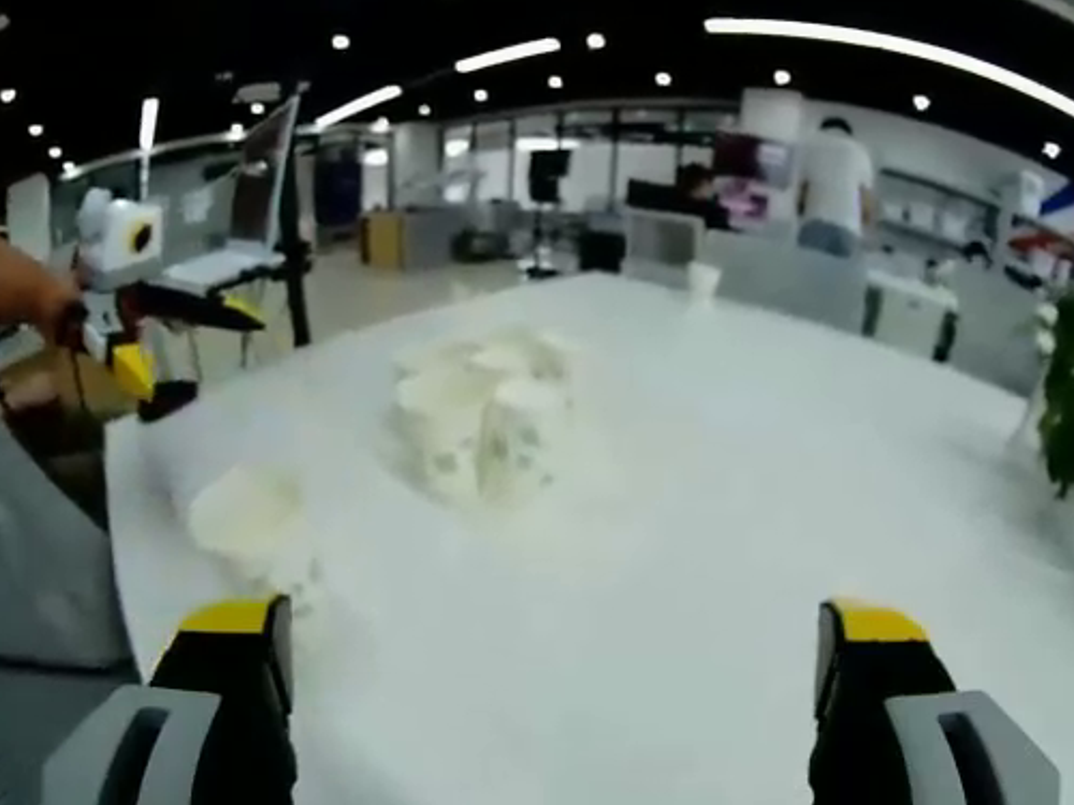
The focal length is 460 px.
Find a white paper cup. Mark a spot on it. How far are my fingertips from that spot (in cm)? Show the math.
Where the fingertips would meet: pixel (583, 588), depth ≈ 12.8 cm
White paper cup: pixel (529, 408), depth ≈ 31.7 cm
Ahead = object depth − fingertip depth = 31.7 − 12.8 = 18.9 cm
Right of the fingertips ≈ -2.3 cm
Down from the fingertips ≈ -5.1 cm
Total distance = √(ahead² + right² + down²) = √(18.9² + (-2.3)² + (-5.1)²) = 19.7 cm
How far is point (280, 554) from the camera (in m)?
0.191
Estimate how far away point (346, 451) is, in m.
0.396
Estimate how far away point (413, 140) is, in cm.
504.3
